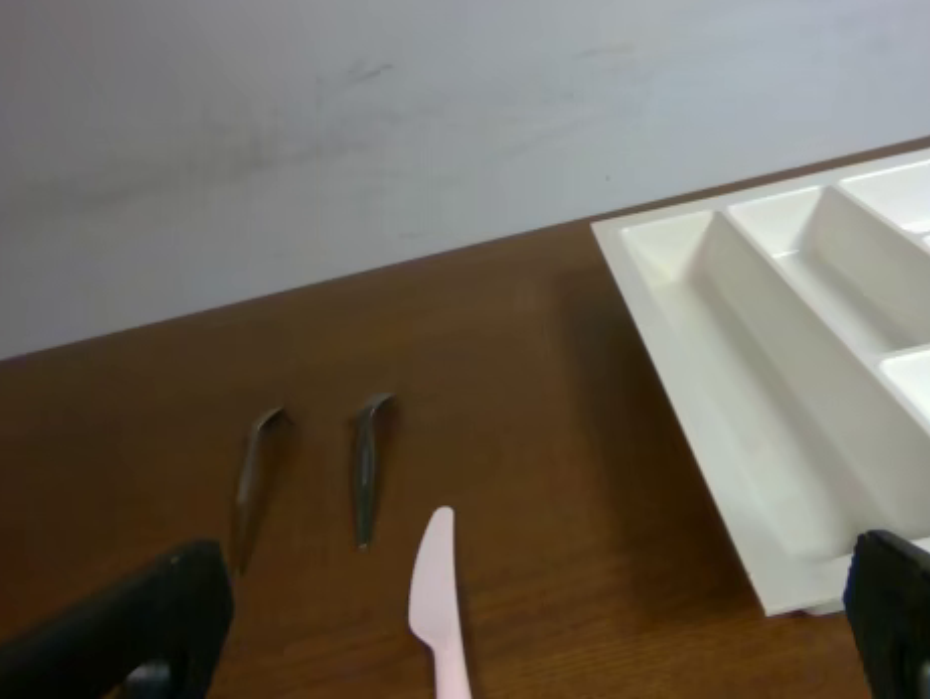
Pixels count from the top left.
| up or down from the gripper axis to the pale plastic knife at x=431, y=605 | Down. |
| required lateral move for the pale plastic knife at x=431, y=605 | Left. |
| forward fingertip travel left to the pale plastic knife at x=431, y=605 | 138mm. |
